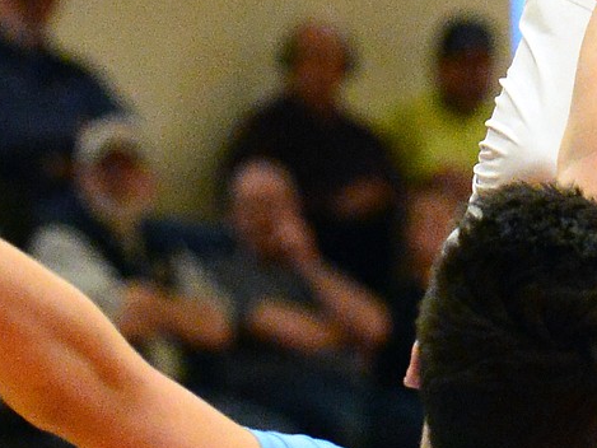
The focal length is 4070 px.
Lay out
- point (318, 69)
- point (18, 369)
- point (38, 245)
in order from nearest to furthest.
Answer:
point (18, 369)
point (38, 245)
point (318, 69)

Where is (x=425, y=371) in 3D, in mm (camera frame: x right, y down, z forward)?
(106, 123, 3401)

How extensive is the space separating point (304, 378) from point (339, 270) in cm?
142

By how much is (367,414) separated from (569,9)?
29.2ft

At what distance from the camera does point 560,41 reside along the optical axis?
13.7ft

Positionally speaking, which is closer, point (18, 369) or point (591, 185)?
point (18, 369)

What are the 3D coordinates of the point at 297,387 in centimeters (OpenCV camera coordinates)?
(0, 52, 1295)

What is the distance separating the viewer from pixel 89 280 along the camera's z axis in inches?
494

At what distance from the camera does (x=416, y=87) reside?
667 inches

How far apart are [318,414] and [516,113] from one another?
8755 millimetres

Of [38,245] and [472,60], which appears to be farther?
[472,60]

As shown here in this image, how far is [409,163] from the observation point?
1558cm

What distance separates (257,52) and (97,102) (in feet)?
7.02

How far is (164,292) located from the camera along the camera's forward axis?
1314 cm

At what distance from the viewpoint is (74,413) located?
2986 millimetres

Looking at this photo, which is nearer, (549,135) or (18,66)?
(549,135)

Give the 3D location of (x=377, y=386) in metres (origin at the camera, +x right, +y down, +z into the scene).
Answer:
(0.26, 0.54, 13.44)

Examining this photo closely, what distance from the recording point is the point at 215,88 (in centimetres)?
1613

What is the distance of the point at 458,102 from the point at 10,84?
2.37m

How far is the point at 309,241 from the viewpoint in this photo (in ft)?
46.6

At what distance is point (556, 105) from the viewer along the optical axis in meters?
4.12

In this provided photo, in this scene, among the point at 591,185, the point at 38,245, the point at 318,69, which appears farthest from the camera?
the point at 318,69

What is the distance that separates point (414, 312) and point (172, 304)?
3.46 feet
